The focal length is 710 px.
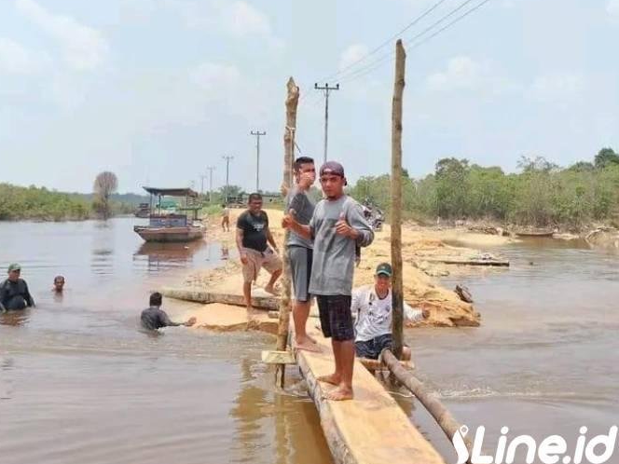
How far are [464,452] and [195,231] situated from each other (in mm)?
31125

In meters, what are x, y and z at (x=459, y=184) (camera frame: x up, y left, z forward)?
(4.15, -12.95, 61.45)

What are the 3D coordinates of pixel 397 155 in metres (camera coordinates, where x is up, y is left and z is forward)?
(0.80, -0.91, 7.35)

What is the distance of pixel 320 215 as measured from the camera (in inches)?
207

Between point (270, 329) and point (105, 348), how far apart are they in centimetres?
231

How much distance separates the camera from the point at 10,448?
4.92 meters

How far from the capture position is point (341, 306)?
508 centimetres

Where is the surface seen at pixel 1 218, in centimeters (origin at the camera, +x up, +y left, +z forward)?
(135, 3079, 7016)

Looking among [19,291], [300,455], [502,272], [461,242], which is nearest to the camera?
[300,455]

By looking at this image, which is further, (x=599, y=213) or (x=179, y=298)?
(x=599, y=213)

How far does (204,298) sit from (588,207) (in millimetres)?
46591

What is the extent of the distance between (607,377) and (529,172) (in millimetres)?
57490

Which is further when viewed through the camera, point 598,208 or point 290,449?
point 598,208

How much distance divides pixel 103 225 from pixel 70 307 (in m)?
58.1

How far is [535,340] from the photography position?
1042 cm

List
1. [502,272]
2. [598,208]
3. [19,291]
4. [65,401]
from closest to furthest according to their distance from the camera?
[65,401], [19,291], [502,272], [598,208]

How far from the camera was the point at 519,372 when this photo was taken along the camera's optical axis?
8.13 meters

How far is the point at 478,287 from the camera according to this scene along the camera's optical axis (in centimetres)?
1801

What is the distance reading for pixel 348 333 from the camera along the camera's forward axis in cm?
513

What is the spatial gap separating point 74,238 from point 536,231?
33184 millimetres

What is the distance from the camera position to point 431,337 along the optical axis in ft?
34.0

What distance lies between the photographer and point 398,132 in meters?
7.41

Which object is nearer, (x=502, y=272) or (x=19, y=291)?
(x=19, y=291)
